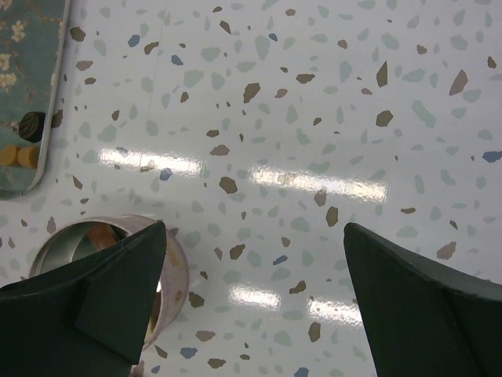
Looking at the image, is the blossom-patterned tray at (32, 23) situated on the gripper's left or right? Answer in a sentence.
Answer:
Relative to my fingers, the blossom-patterned tray at (32, 23) is on my left.
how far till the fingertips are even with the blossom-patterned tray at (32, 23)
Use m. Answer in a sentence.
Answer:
Depth-wise, along the approach, the blossom-patterned tray at (32, 23) lies in front of the fingers by 0.296 meters.
